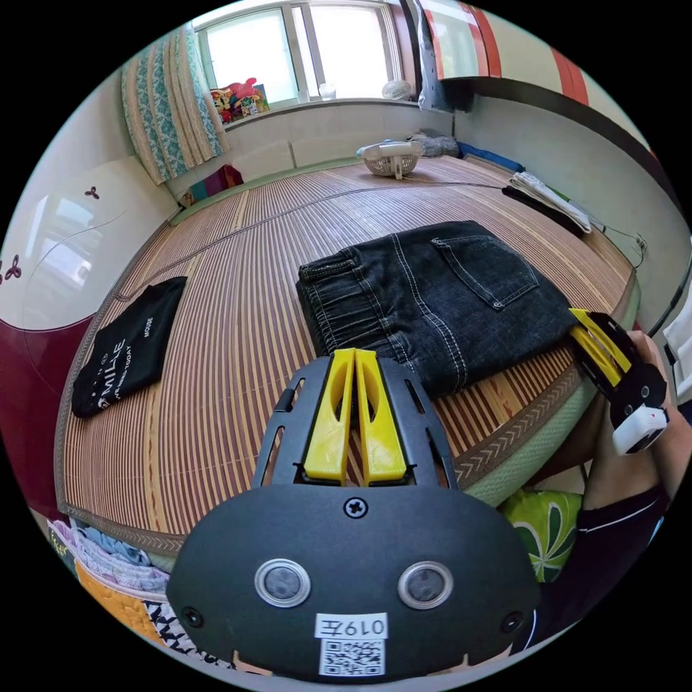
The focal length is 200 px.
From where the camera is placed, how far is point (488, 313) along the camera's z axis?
20.9cm

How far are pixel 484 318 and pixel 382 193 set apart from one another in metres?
0.61

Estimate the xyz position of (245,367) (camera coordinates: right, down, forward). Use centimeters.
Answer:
(-14.3, 2.1, 25.2)

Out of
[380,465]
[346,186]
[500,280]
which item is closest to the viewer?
[380,465]

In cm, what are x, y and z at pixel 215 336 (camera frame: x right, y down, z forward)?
(-22.2, -2.6, 28.8)

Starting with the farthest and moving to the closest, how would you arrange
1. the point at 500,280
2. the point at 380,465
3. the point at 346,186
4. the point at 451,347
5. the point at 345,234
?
the point at 346,186 > the point at 345,234 > the point at 500,280 > the point at 451,347 > the point at 380,465

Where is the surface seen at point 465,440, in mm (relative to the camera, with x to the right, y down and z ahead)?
(116, 89, 174)

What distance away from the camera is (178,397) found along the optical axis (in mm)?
236

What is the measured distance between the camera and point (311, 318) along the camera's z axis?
234 millimetres

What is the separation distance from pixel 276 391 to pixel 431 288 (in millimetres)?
237

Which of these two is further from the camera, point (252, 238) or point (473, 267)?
point (252, 238)

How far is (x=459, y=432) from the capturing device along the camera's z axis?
0.18 metres

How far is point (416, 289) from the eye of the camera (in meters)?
0.25

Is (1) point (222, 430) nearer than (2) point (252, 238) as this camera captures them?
Yes

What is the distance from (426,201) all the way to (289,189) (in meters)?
0.63

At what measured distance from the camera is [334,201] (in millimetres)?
541

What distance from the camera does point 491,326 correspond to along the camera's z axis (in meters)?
0.20

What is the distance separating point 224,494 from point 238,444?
0.06 meters

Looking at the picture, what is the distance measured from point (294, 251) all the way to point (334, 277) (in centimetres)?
20.0

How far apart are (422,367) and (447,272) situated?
0.17m

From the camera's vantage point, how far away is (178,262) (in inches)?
19.33

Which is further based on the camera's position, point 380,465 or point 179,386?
point 179,386

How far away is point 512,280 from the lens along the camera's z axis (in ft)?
0.75
